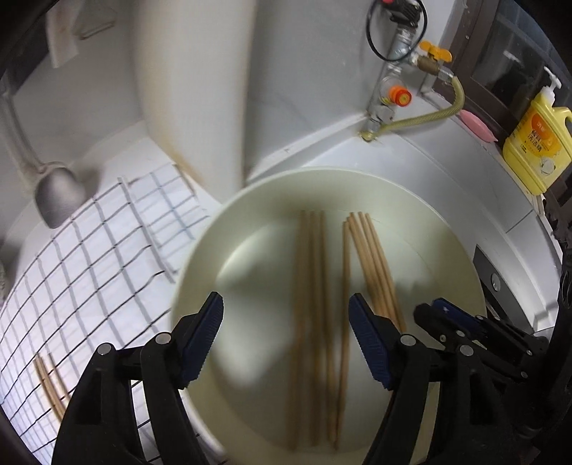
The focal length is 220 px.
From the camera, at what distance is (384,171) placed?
349mm

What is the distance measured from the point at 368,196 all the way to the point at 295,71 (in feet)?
0.519

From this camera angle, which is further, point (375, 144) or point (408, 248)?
point (375, 144)

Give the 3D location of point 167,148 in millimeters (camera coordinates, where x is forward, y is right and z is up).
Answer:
(281, -182, 139)

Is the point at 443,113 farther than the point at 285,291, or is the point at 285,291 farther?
the point at 443,113

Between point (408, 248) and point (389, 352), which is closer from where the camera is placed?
point (389, 352)

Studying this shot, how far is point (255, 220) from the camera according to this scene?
0.684ft

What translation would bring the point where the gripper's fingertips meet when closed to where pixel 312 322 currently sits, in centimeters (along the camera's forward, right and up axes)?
(5.4, 2.4, -4.0)

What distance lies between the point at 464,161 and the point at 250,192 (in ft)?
1.283

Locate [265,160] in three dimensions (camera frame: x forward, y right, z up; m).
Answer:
(0.256, -0.025, 0.096)

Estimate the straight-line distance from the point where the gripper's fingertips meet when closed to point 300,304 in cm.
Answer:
6.7

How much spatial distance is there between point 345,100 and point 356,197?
0.608 feet

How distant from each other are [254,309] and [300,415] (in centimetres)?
10.5

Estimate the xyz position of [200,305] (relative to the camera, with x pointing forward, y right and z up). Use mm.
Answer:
(164, -70, -54)

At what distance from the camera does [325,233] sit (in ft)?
0.760

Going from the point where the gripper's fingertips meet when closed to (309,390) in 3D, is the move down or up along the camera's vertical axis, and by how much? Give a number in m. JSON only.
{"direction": "down", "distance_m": 0.095}

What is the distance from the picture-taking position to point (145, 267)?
20.6 centimetres

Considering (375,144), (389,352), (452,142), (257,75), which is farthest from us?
(375,144)

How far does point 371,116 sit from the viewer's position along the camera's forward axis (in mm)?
331

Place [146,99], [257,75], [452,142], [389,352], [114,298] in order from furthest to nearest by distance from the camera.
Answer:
[452,142], [146,99], [114,298], [257,75], [389,352]

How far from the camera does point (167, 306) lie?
19.2 cm

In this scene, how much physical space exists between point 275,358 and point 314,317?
0.167ft

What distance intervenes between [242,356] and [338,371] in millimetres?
86

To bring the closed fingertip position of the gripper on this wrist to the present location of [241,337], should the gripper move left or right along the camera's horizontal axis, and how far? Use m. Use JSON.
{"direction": "left", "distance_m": 0.038}

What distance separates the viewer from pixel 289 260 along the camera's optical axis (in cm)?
21.2

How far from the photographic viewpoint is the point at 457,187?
0.322 m

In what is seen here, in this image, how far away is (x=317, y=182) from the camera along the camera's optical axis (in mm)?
214
